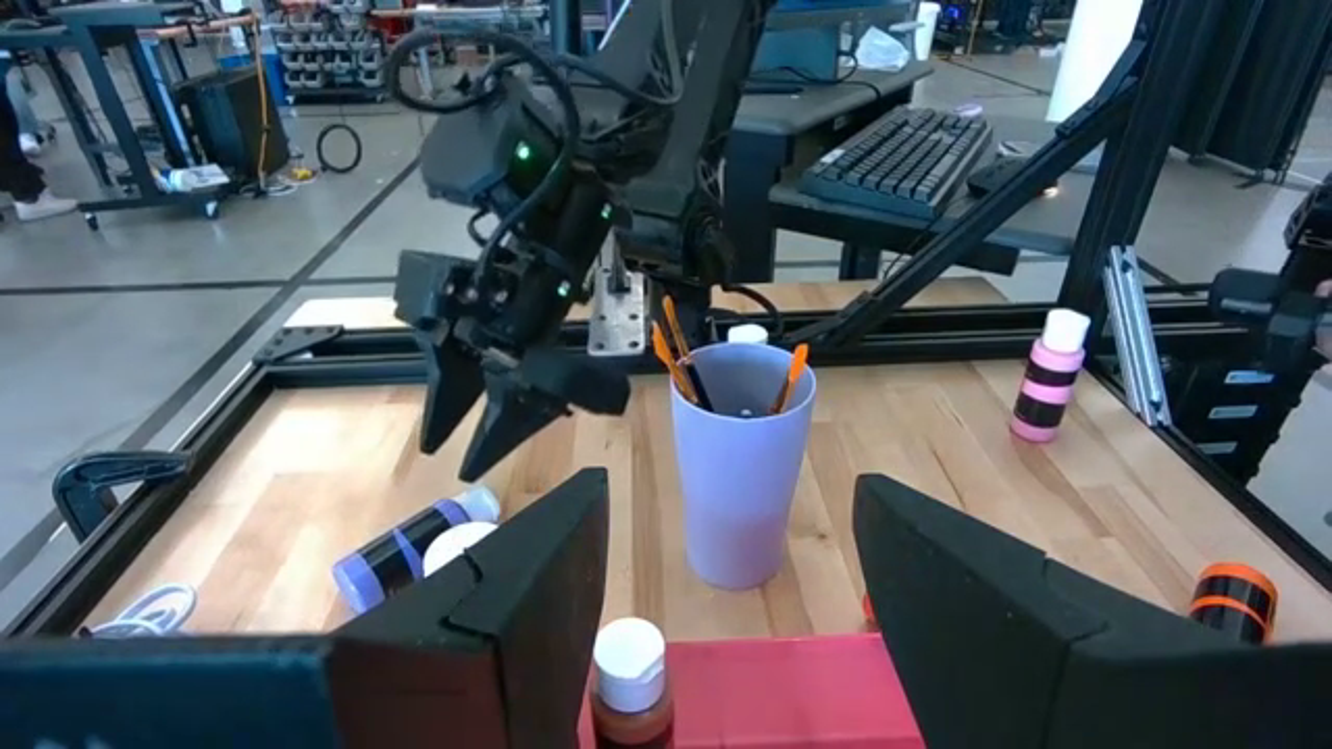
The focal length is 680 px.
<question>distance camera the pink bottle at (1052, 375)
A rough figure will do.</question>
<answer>19 inches</answer>
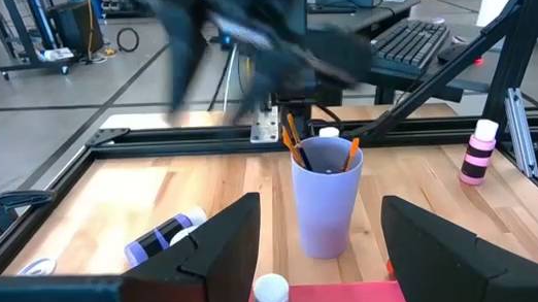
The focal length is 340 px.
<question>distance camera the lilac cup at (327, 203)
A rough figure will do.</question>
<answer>14 inches</answer>
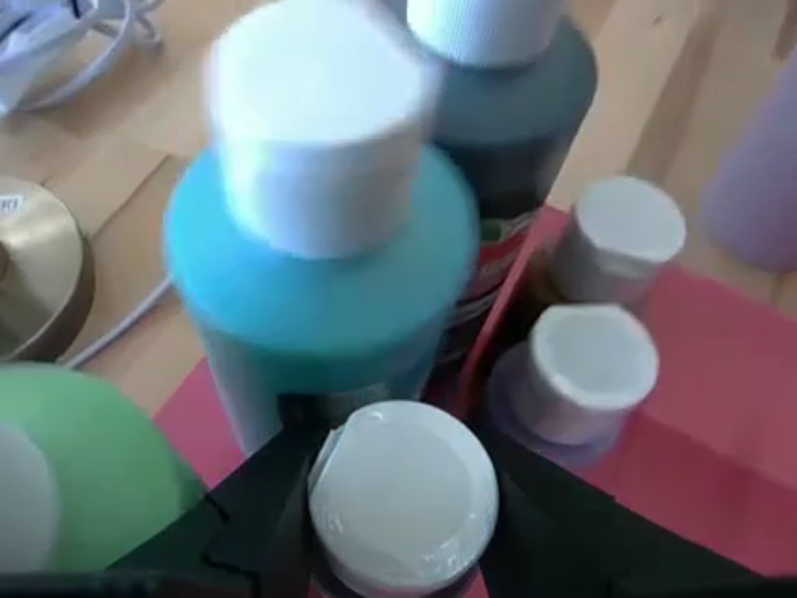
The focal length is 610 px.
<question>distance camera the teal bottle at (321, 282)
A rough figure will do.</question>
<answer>3 inches</answer>
